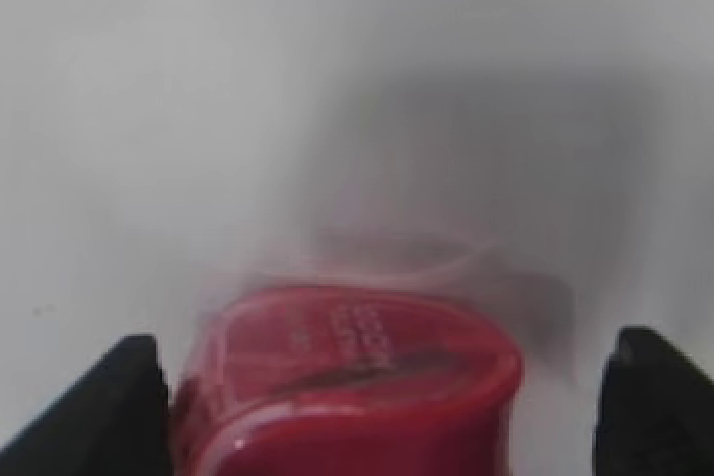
Tell the distance of the fingers tips to the red pencil sharpener at (x=347, y=422). Answer in millimetres. No need to be exact. Leave out the unit. 18
